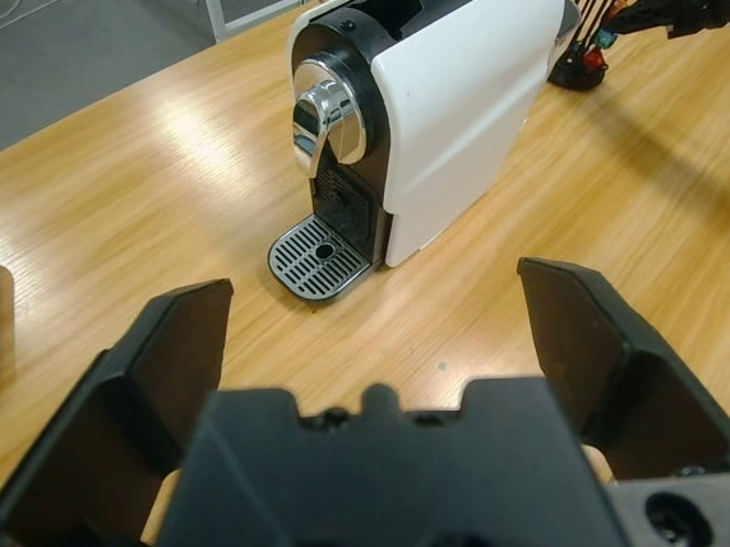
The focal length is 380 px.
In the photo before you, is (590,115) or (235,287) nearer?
(235,287)

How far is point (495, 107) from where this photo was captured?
1.014 ft

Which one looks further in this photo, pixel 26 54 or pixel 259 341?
pixel 26 54

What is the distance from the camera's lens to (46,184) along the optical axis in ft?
1.404

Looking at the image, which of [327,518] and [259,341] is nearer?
[327,518]

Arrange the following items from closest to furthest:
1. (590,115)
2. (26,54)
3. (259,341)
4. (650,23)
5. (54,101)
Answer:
1. (259,341)
2. (650,23)
3. (590,115)
4. (54,101)
5. (26,54)

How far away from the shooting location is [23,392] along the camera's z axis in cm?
31.8

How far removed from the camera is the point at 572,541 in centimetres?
3.8

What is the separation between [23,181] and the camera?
0.428 meters

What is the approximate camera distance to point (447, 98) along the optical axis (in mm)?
247

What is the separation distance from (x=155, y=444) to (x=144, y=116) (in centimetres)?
51.4

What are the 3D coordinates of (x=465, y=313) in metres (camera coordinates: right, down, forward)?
(0.101, 0.040, 0.377)

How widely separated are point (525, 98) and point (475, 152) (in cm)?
6.5

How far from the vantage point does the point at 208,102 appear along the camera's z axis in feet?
1.655

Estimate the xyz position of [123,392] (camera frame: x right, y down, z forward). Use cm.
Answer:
(-4.8, 2.4, 7.4)

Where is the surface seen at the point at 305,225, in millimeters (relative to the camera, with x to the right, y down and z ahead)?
(-59, -48, 386)

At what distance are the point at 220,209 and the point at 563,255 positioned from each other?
38.0cm

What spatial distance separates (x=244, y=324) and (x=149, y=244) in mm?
137

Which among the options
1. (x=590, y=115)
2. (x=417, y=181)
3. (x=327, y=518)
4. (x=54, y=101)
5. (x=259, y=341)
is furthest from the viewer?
(x=54, y=101)

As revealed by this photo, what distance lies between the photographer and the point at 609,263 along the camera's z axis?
0.416 metres

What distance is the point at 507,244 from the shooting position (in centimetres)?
42.2

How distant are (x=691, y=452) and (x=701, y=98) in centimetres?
74.0

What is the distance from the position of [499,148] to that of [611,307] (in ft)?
1.077
